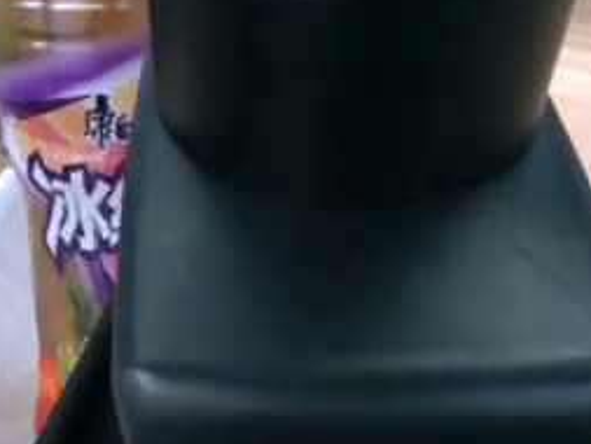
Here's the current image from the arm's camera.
Tell me how far into the scene the spot at [78, 274] sits, measured from the camera. Answer in centimetres. Digits only. -> 19.9
Report the point-to-point distance between the spot at [78, 274] and the spot at [61, 361]. Answer in centimetres. Digits only. -> 3.0
Determine whether the spot at [73, 244] is located at a distance greater than 15 cm from the camera. Reply YES or NO. -> YES
How far apart, point to point, are the spot at [524, 99] and the spot at [554, 195]? Answer in centimetres. Digits only. -> 0.9
What's the z-distance of the spot at [89, 267] from the camera? Answer in centimetres. Digits only. -> 19.7
Would you say the spot at [61, 361] or the spot at [554, 195] is farther from the camera? -> spot at [61, 361]
How far off is the spot at [73, 244] from the spot at [89, 267]? Answer in centimetres. Digits only. -> 0.7
